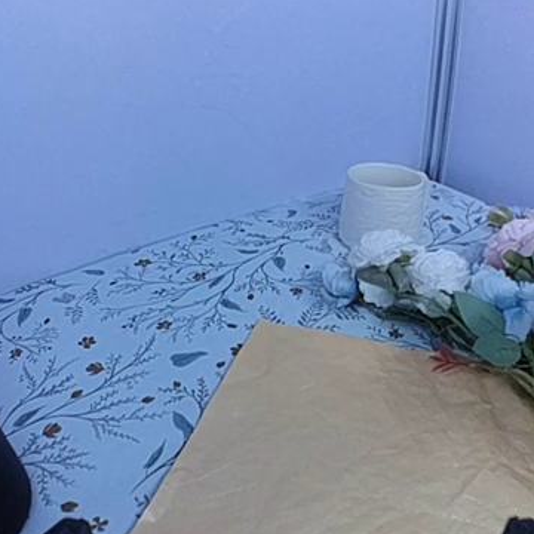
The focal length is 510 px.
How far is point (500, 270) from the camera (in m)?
0.455
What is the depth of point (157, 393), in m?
0.387
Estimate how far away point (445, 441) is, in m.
0.348
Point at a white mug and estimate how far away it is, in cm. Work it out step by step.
Location: (386, 195)
Opposite edges: (341, 205), (424, 205)
Size in the image = 424 − 341 = 83 px
Actual size ≈ 9.5 cm
Distance from the camera = focal length × actual size ÷ size in the image = 510 × 9.5 ÷ 83 = 58.4 cm
